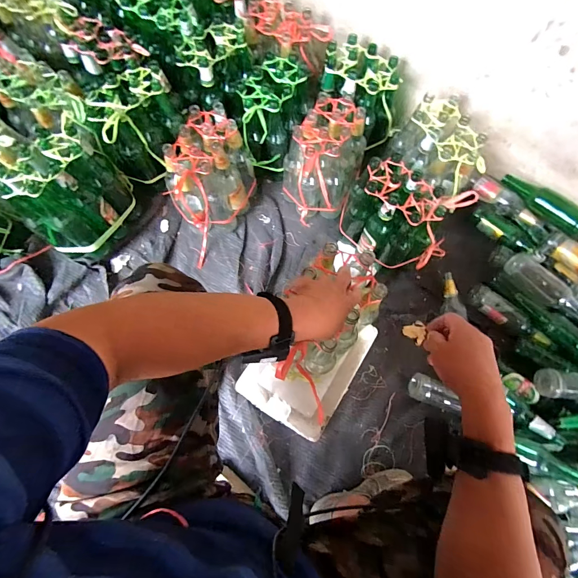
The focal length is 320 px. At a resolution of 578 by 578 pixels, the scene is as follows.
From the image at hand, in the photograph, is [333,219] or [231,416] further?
[333,219]

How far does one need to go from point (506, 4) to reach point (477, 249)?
0.609 metres

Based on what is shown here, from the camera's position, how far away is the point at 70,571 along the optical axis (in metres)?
0.189

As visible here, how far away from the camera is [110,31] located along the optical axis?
926 millimetres

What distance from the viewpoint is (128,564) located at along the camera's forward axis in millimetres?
220

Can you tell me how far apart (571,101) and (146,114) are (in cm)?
106.1

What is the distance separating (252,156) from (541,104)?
767 mm

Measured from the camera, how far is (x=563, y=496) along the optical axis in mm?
736

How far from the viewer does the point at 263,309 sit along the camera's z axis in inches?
15.49

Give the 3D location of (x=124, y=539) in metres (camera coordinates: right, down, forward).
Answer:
(-0.128, 0.195, 0.247)

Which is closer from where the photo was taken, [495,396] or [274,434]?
[495,396]

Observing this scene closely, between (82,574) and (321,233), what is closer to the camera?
(82,574)

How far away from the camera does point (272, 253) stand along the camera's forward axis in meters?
1.016

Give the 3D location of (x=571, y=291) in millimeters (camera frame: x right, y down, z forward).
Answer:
(785, 9, 902)

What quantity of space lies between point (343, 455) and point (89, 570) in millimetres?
742

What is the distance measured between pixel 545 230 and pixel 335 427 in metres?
0.861

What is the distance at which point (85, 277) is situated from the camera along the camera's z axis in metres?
0.958

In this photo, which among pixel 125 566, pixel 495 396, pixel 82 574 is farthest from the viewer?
pixel 495 396

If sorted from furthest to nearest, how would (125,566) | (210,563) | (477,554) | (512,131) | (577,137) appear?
(512,131)
(577,137)
(477,554)
(210,563)
(125,566)

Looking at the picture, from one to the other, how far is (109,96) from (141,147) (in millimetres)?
132

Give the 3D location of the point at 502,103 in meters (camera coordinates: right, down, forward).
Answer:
(0.573, -0.496, 0.883)

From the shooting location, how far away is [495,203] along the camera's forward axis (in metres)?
1.029

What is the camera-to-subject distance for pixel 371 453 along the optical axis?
836 millimetres
